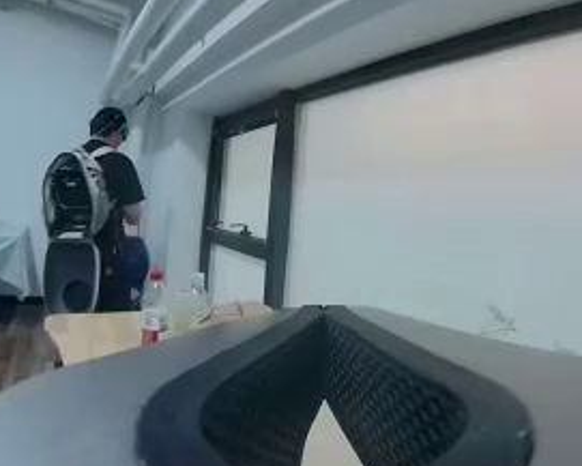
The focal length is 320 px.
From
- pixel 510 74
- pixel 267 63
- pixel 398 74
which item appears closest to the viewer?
pixel 510 74

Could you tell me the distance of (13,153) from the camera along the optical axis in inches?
87.51

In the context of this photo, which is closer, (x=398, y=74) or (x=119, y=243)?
(x=398, y=74)

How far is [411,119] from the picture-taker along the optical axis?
3.767ft

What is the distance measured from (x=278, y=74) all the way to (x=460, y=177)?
3.082ft

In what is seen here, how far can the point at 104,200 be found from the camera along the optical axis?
58.83 inches

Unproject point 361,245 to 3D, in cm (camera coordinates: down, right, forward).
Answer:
(5.9, 29.6, 136.4)

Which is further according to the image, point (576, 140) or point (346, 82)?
point (346, 82)

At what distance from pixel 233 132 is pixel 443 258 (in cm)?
159.1

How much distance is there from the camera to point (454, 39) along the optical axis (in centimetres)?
91.3

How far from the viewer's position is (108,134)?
160.6 cm

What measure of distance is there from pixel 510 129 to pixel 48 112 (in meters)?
3.25

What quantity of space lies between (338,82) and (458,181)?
0.72 m

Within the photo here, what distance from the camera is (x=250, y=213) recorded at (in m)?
2.04

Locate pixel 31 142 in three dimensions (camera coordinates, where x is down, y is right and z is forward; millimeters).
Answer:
(-637, -2212, 2295)

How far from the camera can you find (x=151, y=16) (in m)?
1.24

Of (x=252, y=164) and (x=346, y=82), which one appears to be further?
(x=252, y=164)

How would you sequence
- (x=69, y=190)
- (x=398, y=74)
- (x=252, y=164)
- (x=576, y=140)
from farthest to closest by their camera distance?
1. (x=252, y=164)
2. (x=69, y=190)
3. (x=398, y=74)
4. (x=576, y=140)

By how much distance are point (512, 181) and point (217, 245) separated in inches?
73.95

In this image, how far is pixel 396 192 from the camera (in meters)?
1.22

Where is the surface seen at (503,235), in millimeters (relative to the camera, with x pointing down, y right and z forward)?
(34, 663, 917)

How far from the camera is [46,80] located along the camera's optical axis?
226.7cm

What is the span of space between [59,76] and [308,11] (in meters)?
2.50
